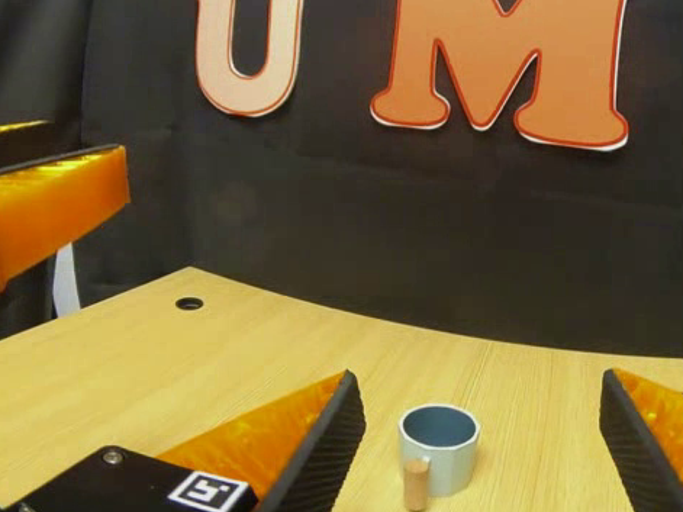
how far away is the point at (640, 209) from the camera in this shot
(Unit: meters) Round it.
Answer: Roughly 0.55m.
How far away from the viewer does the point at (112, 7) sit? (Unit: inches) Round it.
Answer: Roughly 30in.
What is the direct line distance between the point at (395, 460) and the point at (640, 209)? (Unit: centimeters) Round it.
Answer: Roughly 50cm.
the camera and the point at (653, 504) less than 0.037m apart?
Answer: No.
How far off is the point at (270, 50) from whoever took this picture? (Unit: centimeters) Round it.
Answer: Roughly 75cm.
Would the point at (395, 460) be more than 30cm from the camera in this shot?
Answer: Yes.
